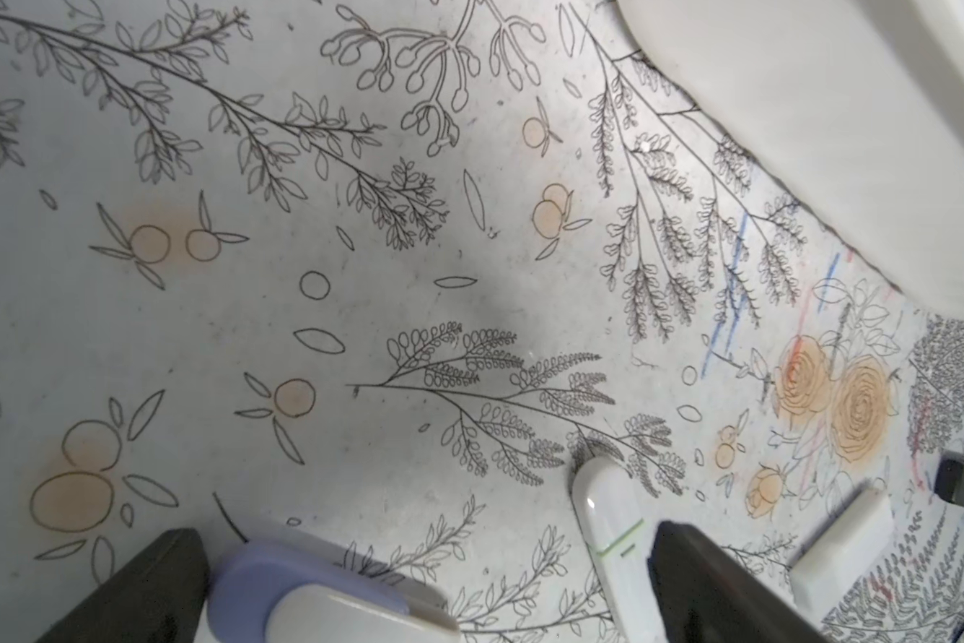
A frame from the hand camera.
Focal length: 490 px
<question>Looking at the image, how far left or right of the fingertips is the lavender-and-white drive at (317, 614) (cm)? Format: JSON Count right as positive.</question>
<answer>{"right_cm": -2.1}</answer>
<question>Please tell me how far I should go up or down in the tool frame to center on the lavender-and-white drive at (317, 614). [cm] Format: JSON Count down as positive.</question>
<answer>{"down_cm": 2.0}</answer>
<question>What depth does the camera see the lavender-and-white drive at (317, 614) at (cm)? Format: JSON</question>
<answer>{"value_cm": 10.3}</answer>
